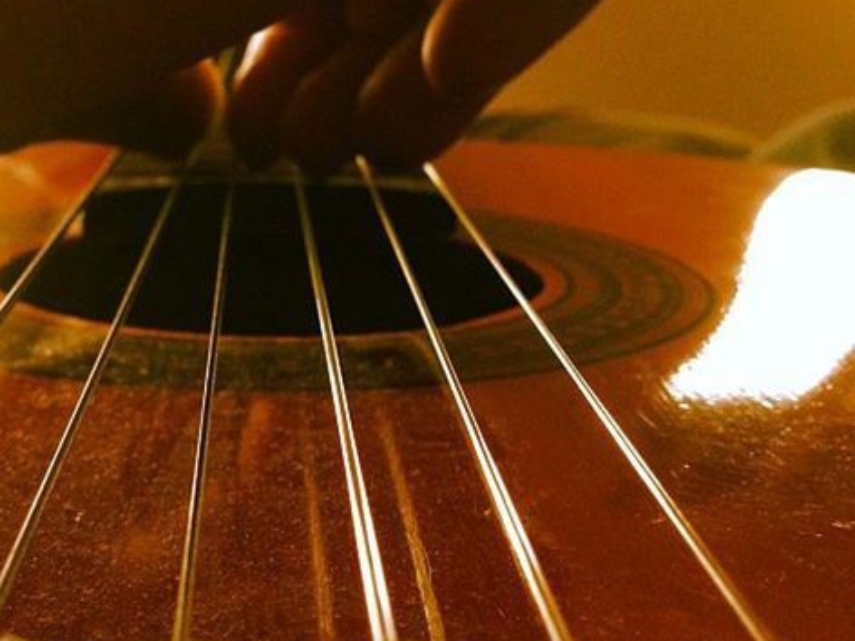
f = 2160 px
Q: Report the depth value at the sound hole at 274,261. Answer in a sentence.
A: From the viewpoint of this photo, the sound hole at 274,261 is 13.5 inches away.
